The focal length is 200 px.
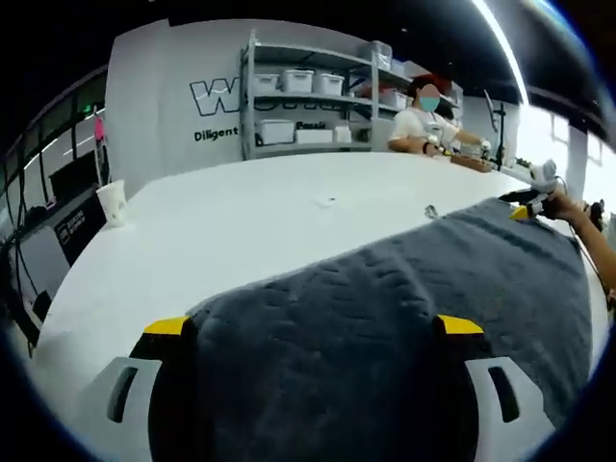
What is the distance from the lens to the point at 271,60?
68.17 inches

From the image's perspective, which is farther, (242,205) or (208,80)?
(208,80)

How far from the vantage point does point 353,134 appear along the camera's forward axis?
2632 millimetres

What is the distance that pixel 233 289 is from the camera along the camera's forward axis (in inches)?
5.76

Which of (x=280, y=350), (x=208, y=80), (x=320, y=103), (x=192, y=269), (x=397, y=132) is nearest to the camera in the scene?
(x=280, y=350)

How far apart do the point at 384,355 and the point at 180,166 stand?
2.469 meters

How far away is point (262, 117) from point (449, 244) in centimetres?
249.3

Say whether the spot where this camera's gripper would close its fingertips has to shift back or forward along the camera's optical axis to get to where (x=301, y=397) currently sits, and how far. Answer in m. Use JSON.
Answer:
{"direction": "back", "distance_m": 0.049}

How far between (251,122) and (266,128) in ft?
1.012

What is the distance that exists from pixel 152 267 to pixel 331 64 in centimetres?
281.3

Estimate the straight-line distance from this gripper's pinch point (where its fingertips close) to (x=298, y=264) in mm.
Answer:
65

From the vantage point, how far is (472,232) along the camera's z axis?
22.3cm

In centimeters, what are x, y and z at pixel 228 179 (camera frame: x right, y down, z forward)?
(-21.7, -13.4, 48.9)

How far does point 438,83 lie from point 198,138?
15.908 ft

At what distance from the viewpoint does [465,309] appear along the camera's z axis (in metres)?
0.115

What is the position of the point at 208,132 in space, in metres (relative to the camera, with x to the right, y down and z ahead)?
(-1.175, -1.120, 1.906)

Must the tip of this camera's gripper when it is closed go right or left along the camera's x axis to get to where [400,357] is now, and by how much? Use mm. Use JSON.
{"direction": "right", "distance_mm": 52}

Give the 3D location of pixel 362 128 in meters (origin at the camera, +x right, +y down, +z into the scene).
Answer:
(0.730, -1.492, 2.646)

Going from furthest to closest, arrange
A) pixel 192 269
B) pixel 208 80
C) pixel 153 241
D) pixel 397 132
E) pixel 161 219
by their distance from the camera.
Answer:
pixel 208 80, pixel 397 132, pixel 161 219, pixel 153 241, pixel 192 269

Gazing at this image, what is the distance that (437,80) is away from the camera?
2998 mm

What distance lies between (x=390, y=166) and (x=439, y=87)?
4656mm

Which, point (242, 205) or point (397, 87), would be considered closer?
point (242, 205)

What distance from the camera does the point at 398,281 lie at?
0.496 feet

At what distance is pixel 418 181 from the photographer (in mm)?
475

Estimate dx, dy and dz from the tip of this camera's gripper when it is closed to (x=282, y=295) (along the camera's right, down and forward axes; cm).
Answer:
(-1.9, -0.4, 1.8)

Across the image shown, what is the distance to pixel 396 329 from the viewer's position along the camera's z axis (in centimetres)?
11.0

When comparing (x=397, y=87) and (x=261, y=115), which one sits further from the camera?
(x=397, y=87)
